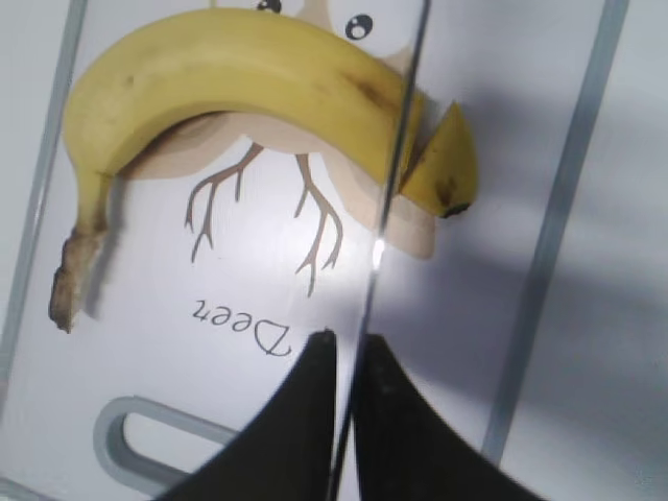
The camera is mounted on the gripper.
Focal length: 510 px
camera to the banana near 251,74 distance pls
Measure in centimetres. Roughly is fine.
About 19 cm.
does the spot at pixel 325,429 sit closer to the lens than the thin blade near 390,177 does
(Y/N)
Y.
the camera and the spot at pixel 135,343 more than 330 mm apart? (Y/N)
N.
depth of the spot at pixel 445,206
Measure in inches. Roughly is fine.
About 7 in.
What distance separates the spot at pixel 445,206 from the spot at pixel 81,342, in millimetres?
About 173 mm.
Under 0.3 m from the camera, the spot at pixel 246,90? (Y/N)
Y.
